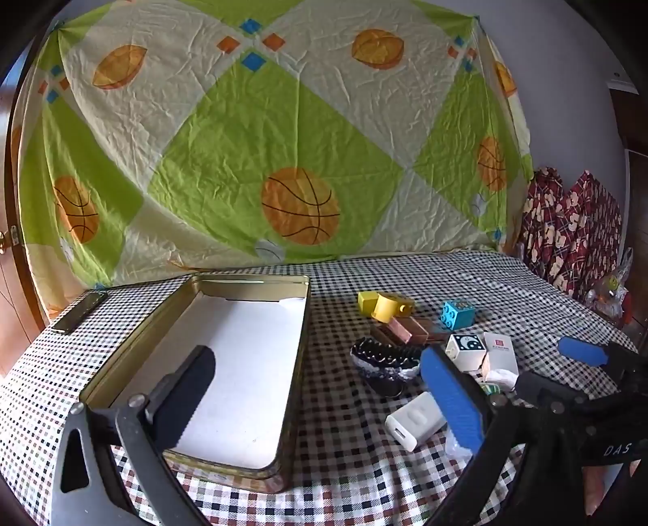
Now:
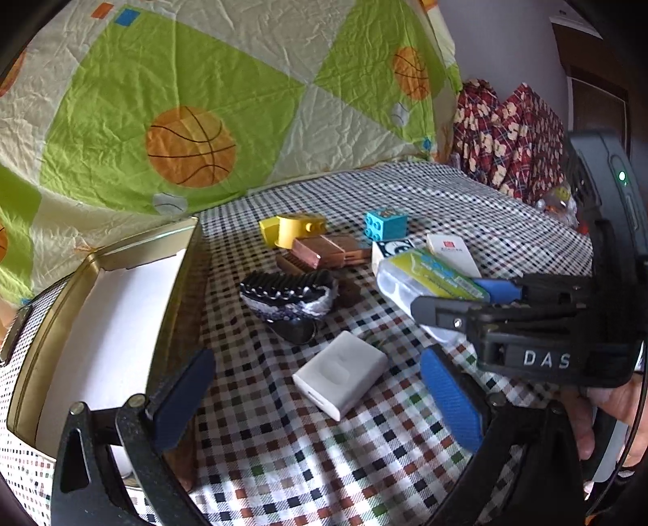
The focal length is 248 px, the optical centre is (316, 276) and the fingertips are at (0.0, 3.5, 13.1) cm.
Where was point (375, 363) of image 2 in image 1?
[440, 418]
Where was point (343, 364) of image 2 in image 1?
[423, 413]
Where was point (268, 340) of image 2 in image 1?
[363, 390]
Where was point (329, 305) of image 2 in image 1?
[417, 373]
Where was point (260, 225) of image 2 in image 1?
[358, 295]
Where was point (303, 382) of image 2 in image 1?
[395, 421]
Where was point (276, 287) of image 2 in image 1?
[382, 353]
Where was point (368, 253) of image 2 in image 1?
[443, 338]
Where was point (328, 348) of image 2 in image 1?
[413, 401]
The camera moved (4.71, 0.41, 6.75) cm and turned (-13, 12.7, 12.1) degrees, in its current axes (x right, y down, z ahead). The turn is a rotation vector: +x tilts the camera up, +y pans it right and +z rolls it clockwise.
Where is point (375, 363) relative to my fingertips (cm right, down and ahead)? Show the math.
Match in image 1: (440, 418)
Lens distortion: too large to triangulate
Depth by eye ≈ 13.7 cm
Right of the camera ≈ 3.5 cm
Down from the camera ≈ 5.2 cm
Offset = (right, down, depth) - fingertips = (3.5, 5.2, 13.7) - (0.0, 3.5, 13.1) = (3.5, 1.7, 0.6) cm
Would closing now pinch that exact spot? maybe
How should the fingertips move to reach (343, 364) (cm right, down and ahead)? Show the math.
Match in image 1: (423, 413)
Lens distortion: too large to triangulate
Depth by eye ≈ 13.8 cm
Right of the camera ≈ 1.6 cm
Down from the camera ≈ 5.2 cm
Offset = (right, down, depth) - fingertips = (1.6, 5.2, 13.8) - (0.0, 3.5, 13.1) = (1.6, 1.7, 0.7) cm
Would closing now pinch that exact spot? no
